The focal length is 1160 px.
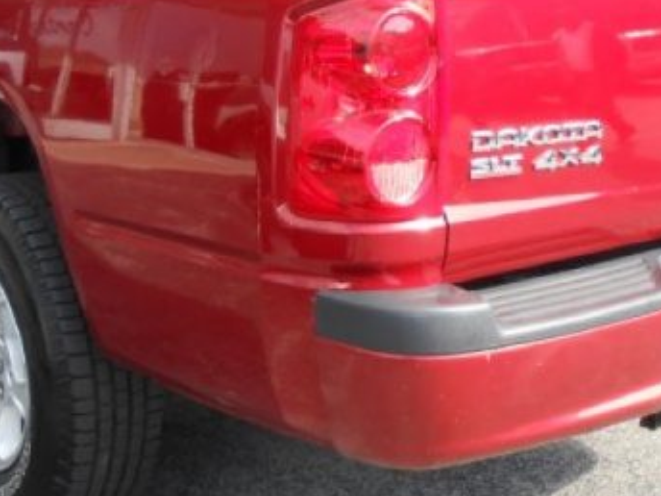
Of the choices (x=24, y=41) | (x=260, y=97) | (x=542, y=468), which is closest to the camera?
(x=260, y=97)

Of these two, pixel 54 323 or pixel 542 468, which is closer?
pixel 54 323

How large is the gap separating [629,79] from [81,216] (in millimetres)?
1127

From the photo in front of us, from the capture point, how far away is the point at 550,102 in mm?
2089

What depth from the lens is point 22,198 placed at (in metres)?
2.64

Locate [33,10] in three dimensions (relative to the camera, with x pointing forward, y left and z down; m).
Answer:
(2.45, 0.64, -0.51)

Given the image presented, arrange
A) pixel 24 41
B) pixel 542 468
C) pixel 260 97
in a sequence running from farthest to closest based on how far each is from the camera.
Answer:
pixel 542 468
pixel 24 41
pixel 260 97

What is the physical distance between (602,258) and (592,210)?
145mm

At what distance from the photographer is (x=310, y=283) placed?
196 centimetres

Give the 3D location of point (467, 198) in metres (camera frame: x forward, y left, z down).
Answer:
(2.01, -0.23, -0.09)

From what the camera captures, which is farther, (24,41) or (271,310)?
(24,41)

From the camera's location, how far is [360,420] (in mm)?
1957

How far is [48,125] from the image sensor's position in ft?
7.94

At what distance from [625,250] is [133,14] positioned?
108cm

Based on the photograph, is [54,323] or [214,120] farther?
[54,323]

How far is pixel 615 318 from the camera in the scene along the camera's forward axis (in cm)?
210

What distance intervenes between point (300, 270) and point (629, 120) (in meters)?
0.73

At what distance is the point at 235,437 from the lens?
11.1 ft

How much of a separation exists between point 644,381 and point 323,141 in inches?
30.0

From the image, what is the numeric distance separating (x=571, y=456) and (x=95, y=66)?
5.83 ft

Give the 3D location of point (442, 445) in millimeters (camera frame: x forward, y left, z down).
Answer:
(1969, -183, 320)

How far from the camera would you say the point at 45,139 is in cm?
244

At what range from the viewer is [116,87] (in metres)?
2.24
